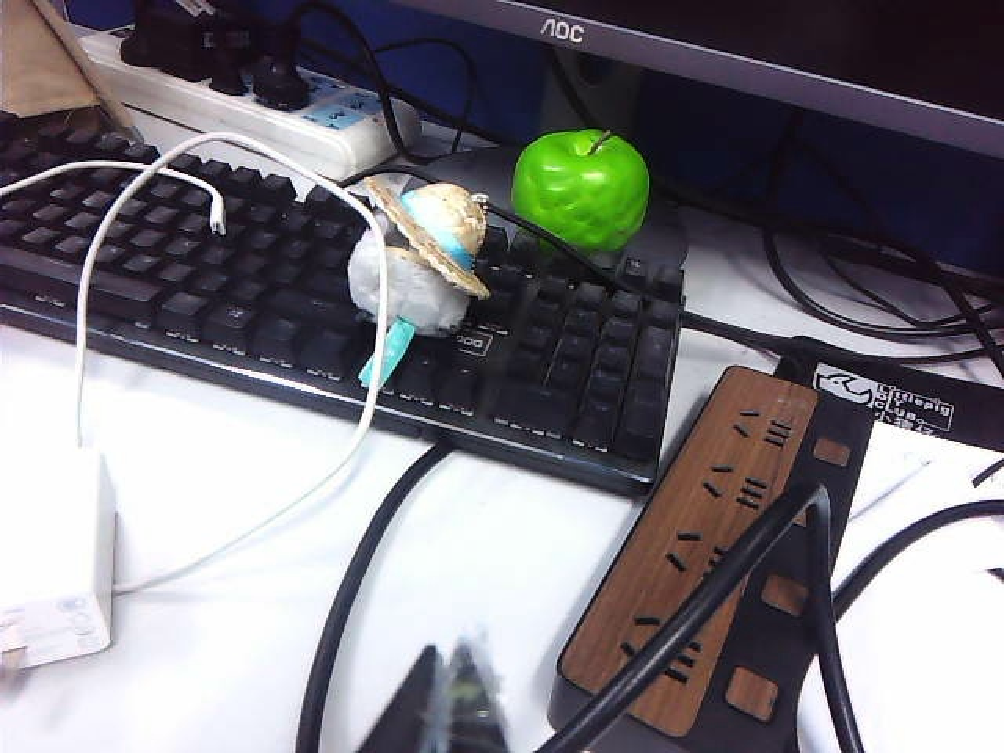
The black keyboard at <549, 383> sits, compared with the wood-patterned power strip, to the left in the photo.
The side of the image the wood-patterned power strip must move toward to reach the green apple is the left.
For the wood-patterned power strip to get to the straw hat, it must be dragged across the image to the left.
Vertical direction of the green apple from the black keyboard at <549, 383> in the frame: up
